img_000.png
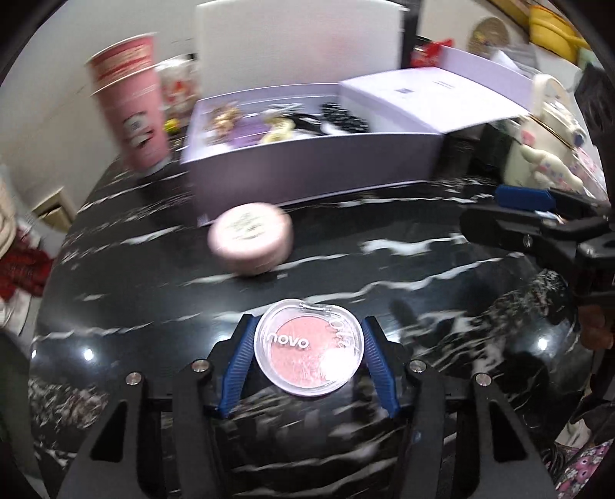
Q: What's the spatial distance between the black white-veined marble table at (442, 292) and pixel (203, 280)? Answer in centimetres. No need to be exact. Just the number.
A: 16
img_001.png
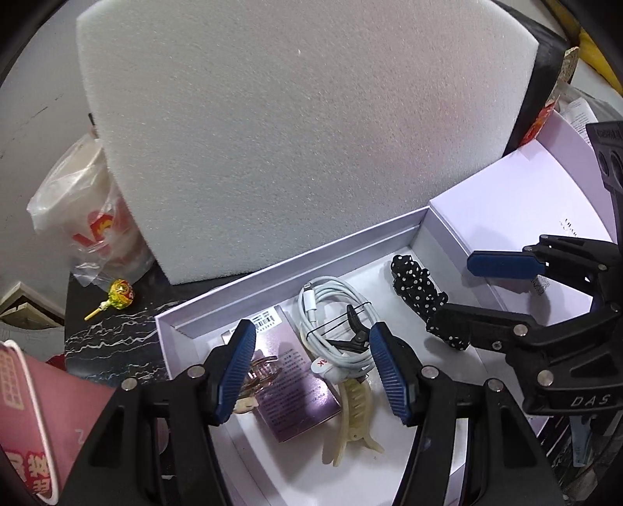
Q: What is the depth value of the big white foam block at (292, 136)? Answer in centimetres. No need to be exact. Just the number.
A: 13
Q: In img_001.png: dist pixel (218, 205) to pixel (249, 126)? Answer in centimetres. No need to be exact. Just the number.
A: 6
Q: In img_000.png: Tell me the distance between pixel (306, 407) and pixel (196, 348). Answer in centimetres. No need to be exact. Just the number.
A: 7
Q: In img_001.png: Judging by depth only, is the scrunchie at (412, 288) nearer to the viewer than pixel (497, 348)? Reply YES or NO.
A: NO
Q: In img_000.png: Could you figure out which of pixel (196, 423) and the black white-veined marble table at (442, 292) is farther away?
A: black white-veined marble table at (442, 292)
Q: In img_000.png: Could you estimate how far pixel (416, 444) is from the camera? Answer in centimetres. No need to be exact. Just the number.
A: 4
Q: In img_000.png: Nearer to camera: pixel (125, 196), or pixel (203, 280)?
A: pixel (203, 280)
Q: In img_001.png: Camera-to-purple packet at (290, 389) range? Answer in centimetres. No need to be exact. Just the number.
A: 14
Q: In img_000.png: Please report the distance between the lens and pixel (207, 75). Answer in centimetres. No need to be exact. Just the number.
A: 27
